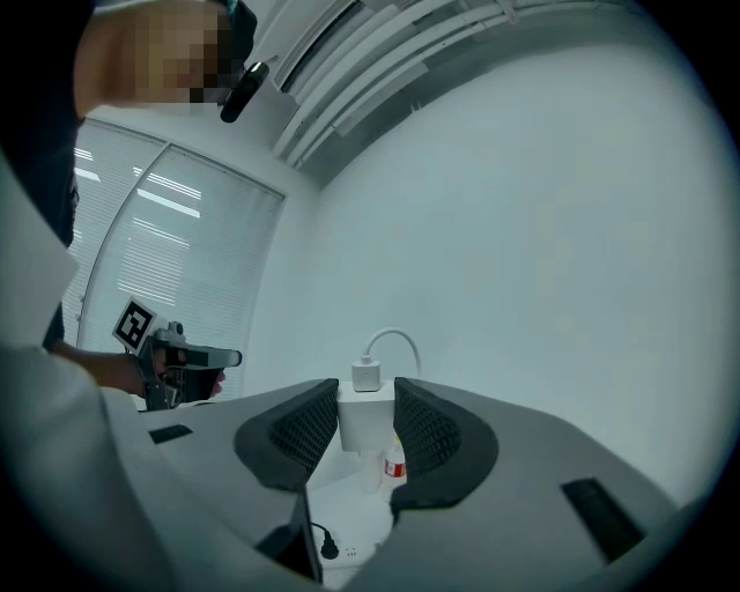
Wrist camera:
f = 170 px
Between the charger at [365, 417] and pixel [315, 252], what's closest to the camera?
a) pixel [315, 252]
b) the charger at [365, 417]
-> b) the charger at [365, 417]
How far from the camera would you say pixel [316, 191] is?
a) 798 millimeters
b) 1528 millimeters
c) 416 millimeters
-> b) 1528 millimeters
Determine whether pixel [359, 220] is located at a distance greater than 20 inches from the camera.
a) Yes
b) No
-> a) Yes
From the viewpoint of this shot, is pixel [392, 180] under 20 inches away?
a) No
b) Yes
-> a) No
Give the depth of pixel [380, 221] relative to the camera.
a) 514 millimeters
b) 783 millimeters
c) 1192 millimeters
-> b) 783 millimeters
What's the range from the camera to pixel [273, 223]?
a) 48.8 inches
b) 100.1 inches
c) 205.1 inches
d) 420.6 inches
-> a) 48.8 inches
